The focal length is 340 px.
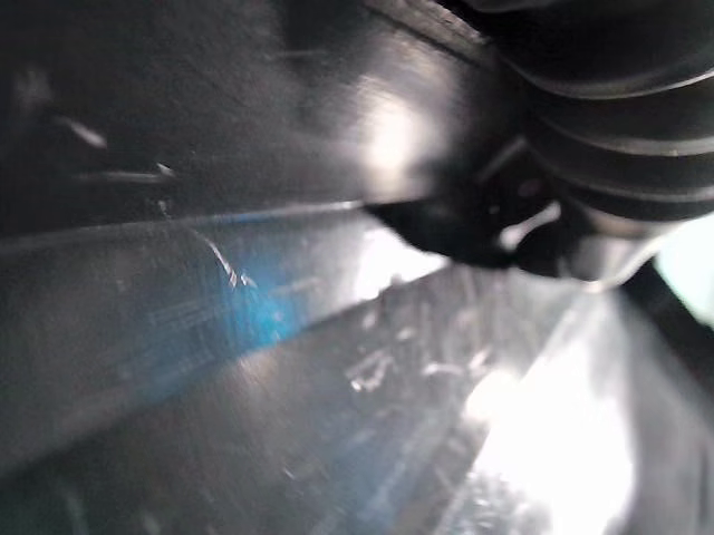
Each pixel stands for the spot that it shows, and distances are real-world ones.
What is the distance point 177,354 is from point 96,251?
27 millimetres

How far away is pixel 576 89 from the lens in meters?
0.075

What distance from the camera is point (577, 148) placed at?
0.261ft

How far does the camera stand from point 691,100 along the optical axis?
0.068m

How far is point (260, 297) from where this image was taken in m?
0.078

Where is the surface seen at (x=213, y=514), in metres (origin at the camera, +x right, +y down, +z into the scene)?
(-0.033, 0.052, 0.073)

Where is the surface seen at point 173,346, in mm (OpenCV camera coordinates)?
(-38, 14, 66)

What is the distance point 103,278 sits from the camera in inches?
2.54

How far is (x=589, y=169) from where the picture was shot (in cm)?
8.3

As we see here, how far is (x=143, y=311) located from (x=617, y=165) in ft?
0.353

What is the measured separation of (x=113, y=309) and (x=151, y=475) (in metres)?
0.031

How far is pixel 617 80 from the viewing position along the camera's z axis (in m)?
0.066

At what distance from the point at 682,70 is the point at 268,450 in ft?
0.367

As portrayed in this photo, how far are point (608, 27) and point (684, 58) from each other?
0.051ft

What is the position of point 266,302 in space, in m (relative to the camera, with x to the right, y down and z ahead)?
(-0.024, 0.006, 0.079)

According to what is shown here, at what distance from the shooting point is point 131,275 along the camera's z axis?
67 mm

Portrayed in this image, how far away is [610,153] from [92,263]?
114 millimetres

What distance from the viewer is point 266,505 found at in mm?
69
